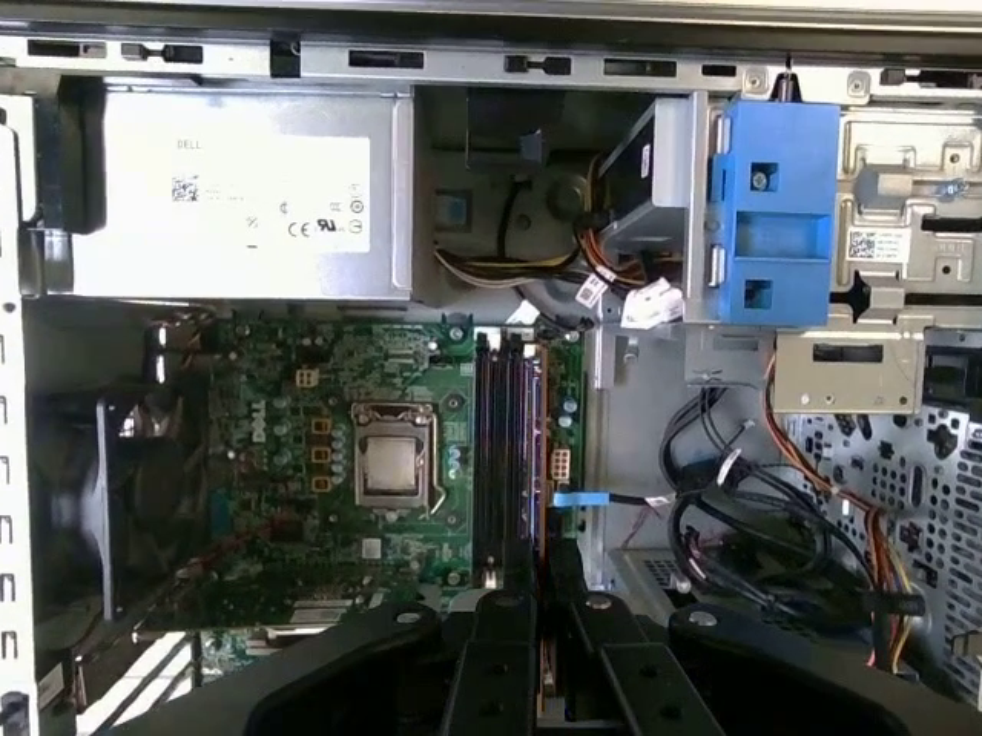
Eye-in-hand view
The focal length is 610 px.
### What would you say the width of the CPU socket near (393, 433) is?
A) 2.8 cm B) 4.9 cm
B)

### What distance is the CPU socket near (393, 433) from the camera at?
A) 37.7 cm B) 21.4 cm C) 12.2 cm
A)

